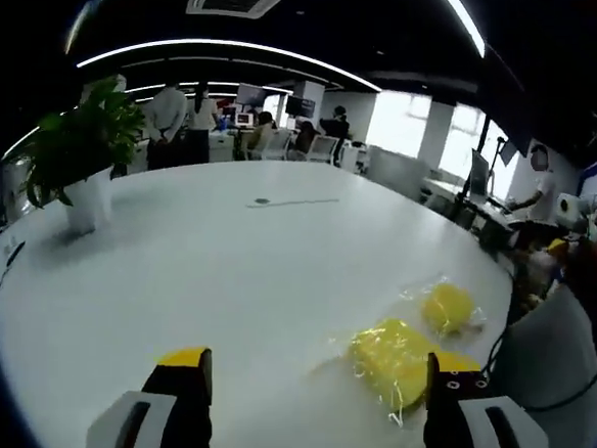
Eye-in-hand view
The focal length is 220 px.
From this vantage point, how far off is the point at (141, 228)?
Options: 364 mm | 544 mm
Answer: 364 mm
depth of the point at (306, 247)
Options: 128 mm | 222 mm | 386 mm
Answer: 386 mm
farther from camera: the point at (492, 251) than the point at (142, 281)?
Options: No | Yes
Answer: Yes
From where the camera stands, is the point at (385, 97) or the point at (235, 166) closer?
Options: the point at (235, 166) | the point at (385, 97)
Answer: the point at (235, 166)
